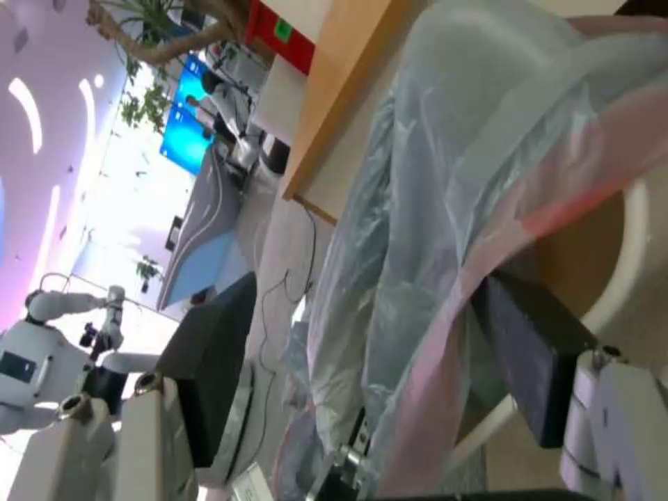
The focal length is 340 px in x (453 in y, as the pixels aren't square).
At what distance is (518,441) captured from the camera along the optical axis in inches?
21.38

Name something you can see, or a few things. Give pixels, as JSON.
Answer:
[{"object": "trash can", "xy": [630, 236]}]

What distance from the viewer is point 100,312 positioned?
1.599 m

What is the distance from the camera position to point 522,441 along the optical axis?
1.760 feet

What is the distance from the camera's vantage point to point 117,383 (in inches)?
60.79

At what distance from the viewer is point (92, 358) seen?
1.472m

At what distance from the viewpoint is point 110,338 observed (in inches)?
60.18

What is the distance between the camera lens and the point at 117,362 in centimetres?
153.3

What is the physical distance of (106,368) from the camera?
4.898 feet
